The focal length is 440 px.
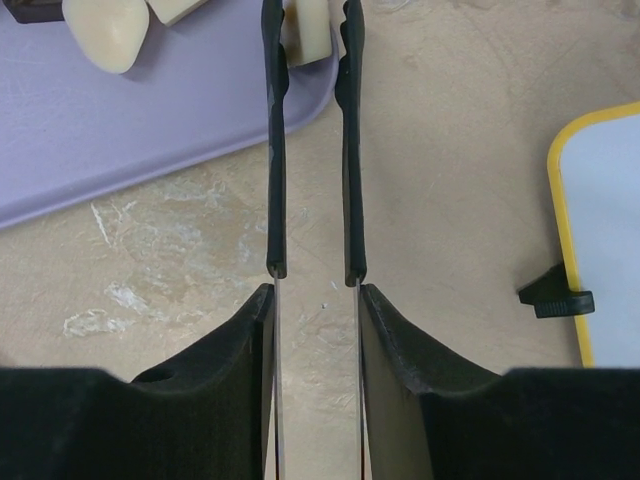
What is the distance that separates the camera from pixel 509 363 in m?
0.286

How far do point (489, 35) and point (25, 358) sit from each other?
0.962 feet

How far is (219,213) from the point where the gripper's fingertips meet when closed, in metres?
0.093

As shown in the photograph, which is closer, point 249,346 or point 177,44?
point 249,346

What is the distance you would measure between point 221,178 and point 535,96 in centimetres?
18.5

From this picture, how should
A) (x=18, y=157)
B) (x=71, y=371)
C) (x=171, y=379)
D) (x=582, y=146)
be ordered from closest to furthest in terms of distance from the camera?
(x=71, y=371)
(x=171, y=379)
(x=18, y=157)
(x=582, y=146)

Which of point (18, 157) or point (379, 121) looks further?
point (379, 121)

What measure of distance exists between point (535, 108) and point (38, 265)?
27.9 centimetres

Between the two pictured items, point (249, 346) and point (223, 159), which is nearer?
point (249, 346)

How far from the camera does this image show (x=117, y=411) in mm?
36

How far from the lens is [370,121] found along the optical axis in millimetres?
231

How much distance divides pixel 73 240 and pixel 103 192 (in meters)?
0.029

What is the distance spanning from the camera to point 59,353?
8.45 inches

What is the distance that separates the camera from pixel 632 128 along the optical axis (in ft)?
0.685

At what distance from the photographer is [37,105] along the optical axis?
189 mm

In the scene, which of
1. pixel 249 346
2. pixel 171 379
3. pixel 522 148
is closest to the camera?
pixel 171 379

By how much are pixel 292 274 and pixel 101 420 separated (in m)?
0.203

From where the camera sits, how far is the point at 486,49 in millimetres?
239

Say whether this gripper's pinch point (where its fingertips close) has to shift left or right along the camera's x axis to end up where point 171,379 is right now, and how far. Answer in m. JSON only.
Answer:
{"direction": "left", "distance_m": 0.024}

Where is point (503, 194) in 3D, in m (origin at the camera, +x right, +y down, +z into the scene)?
(0.110, -0.027, 0.259)

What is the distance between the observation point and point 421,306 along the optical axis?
26.0 cm

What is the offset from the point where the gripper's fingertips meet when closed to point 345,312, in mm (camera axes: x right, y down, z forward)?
(15, 24, 99)

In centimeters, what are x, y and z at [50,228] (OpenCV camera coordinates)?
(-12.6, -0.5, 20.3)

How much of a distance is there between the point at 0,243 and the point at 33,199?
0.088ft

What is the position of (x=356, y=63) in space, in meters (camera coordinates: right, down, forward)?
(0.013, -0.062, 0.154)

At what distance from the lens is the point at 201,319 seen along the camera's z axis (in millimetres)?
229

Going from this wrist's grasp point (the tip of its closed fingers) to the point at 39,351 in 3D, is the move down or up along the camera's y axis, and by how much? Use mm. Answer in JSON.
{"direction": "down", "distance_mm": 37}
